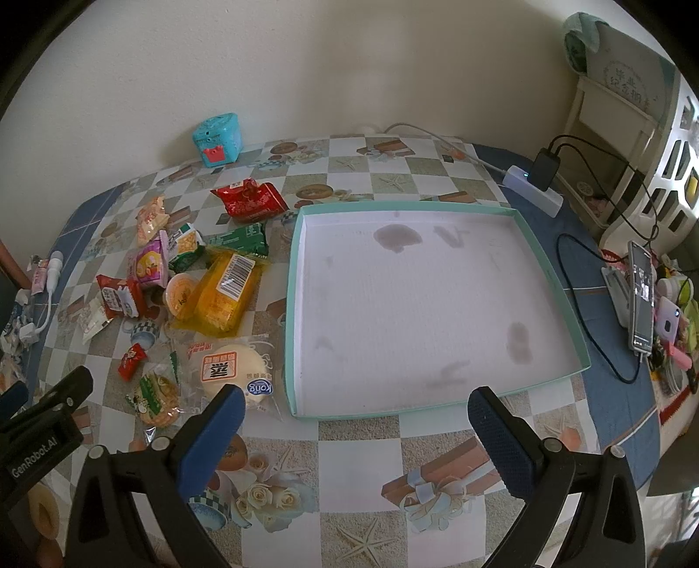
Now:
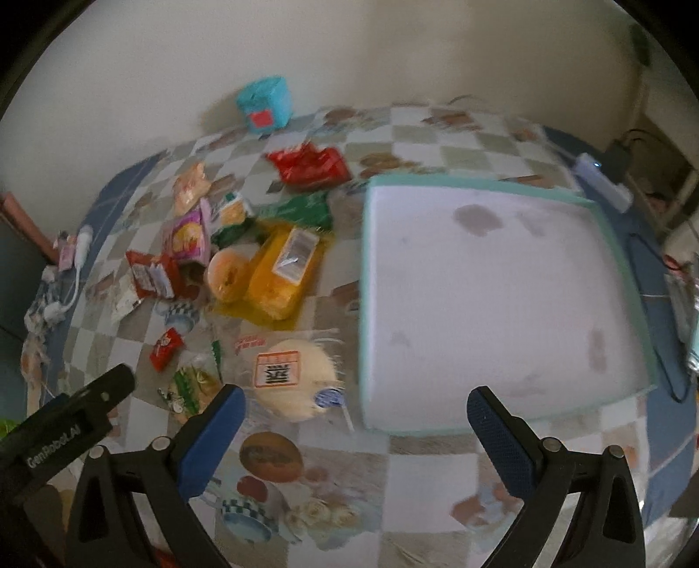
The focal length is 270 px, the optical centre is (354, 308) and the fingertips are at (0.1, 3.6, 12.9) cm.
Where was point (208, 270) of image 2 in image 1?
[166, 292]
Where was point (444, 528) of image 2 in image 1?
[377, 508]
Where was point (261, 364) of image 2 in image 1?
[207, 363]
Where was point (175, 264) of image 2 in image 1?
[139, 288]
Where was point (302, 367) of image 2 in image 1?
[238, 364]
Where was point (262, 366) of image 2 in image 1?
[208, 365]
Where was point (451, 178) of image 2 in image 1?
[375, 202]
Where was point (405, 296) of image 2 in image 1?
[327, 308]
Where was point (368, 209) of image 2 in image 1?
[297, 236]
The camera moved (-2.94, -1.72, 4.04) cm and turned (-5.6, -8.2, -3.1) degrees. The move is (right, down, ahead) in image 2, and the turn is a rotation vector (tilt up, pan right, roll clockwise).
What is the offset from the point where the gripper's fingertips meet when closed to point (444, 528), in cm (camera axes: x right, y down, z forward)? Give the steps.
Match in image 1: (377, 508)
Lens distortion: too large to triangulate
Estimated depth ≈ 13.7 cm
Right of the camera ≈ 6.4 cm
Down from the camera ≈ 15.7 cm
Offset = (right, down, depth) − fingertips = (6.4, 15.7, 13.7) − (0.1, 3.6, 12.9) = (6.3, 12.1, 0.8) cm
Between the fingers? no
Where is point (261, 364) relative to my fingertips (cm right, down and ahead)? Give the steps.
Match in image 1: (207, 363)
Lens distortion: too large to triangulate
Estimated depth ≈ 16.2 cm
Right of the camera ≈ -5.9 cm
Down from the camera ≈ 3.6 cm
Offset = (right, down, depth) − fingertips = (-5.9, 3.6, 16.2) − (0.1, 3.6, 12.9) = (-6.0, 0.0, 3.3) cm
Between the fingers? no
